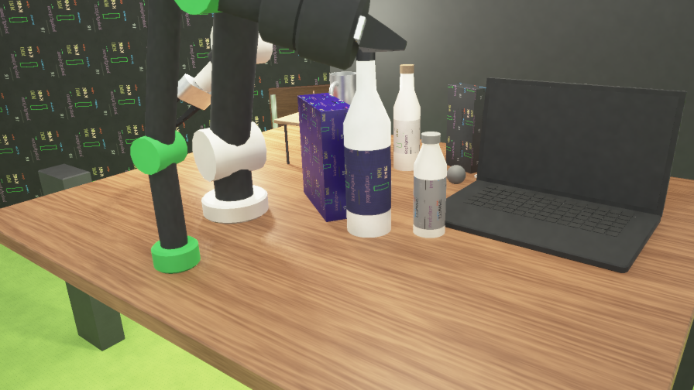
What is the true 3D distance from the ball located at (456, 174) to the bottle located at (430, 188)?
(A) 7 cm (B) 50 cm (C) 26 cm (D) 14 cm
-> (C) 26 cm
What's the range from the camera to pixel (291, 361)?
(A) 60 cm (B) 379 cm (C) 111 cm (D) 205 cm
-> (A) 60 cm
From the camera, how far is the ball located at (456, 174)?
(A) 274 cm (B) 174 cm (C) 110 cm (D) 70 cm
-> (C) 110 cm
